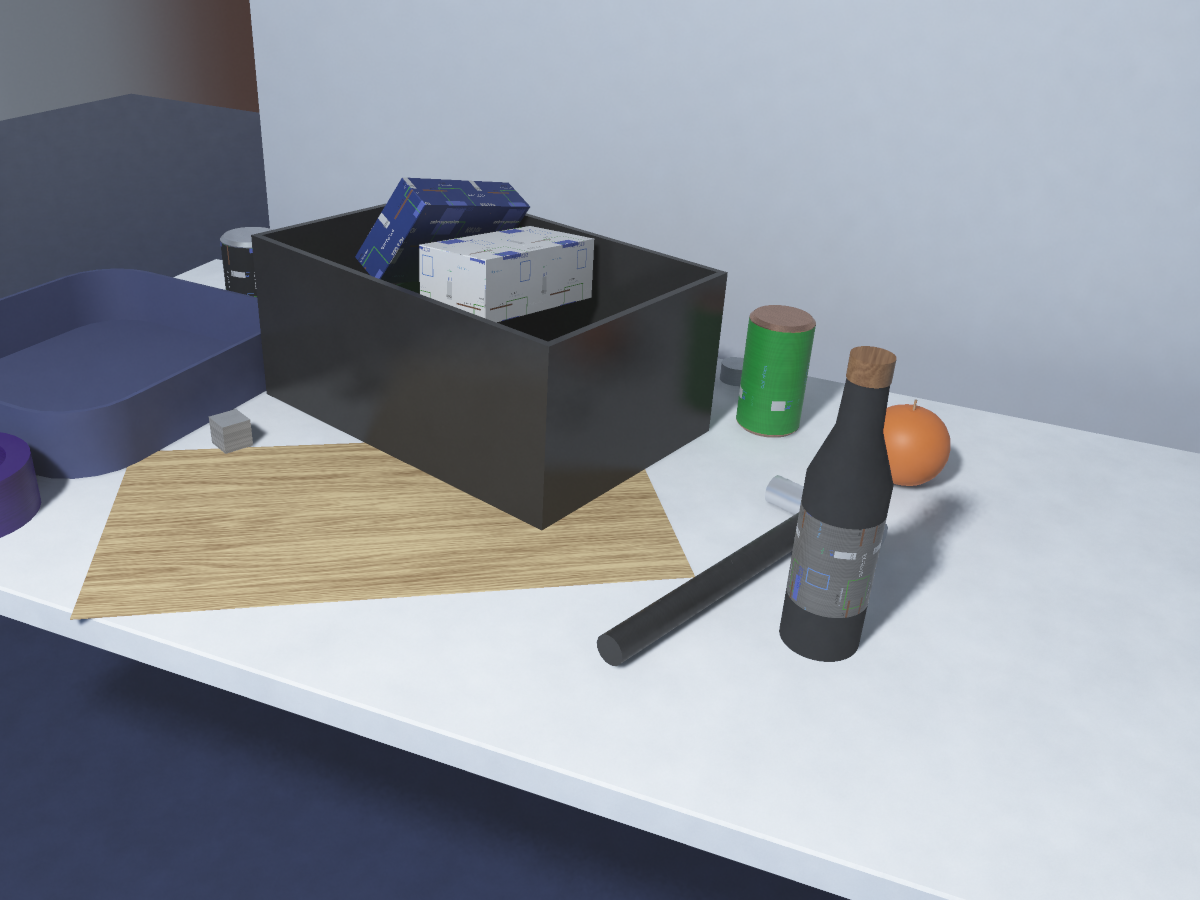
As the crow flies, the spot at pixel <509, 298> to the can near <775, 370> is 27.1 cm.
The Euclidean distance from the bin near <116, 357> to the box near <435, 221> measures 40.9 cm.
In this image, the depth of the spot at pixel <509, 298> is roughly 100.3 cm.
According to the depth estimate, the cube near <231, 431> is 99.7 cm from the camera.
